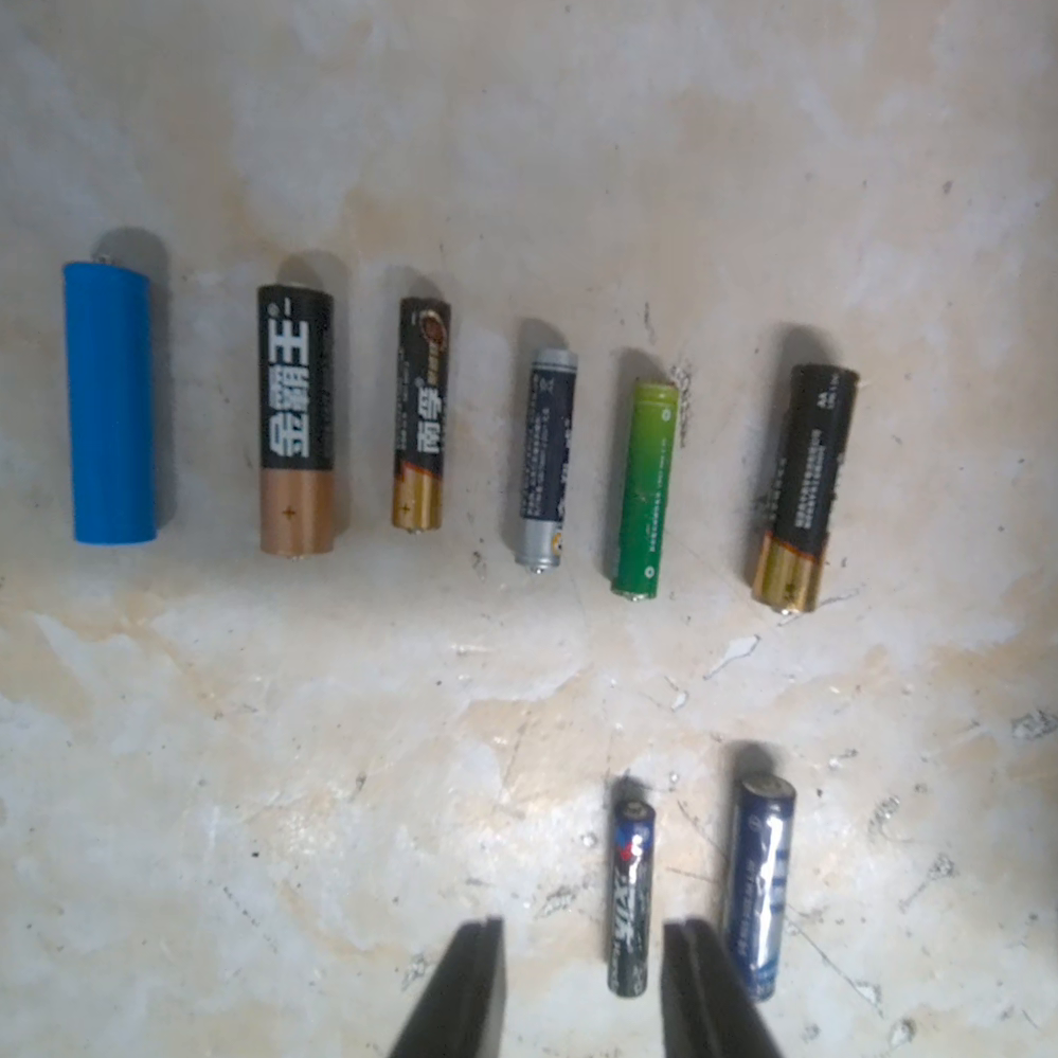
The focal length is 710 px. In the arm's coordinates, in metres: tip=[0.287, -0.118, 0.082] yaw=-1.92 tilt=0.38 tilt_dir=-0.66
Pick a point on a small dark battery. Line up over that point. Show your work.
Small dark battery: at (630, 894)
Spot straight below the gripper: (568, 749)
Error right in the image ≈ 0.013 m
Error up in the image ≈ -0.030 m
Image right, in the arm's axes = (cos(yaw), sin(yaw)) = (cos(-1.92), sin(-1.92)) = (-0.342, -0.940)
Image up, in the arm's axes = (-sin(yaw), cos(yaw)) = (0.940, -0.342)
Move = error right × image right + error up × image up = 0.013 × (-0.342, -0.940) + (-0.030) × (0.940, -0.342) = (-0.033, -0.002) m
Target = tip + move = (0.287, -0.118) + (-0.033, -0.002) = (0.254, -0.120) m
Length of the move = √((-0.033)² + (-0.002)²) = 0.033 m
Lined up before the move (within 0.02 m)? 0.033 ≥ 0.02, so no
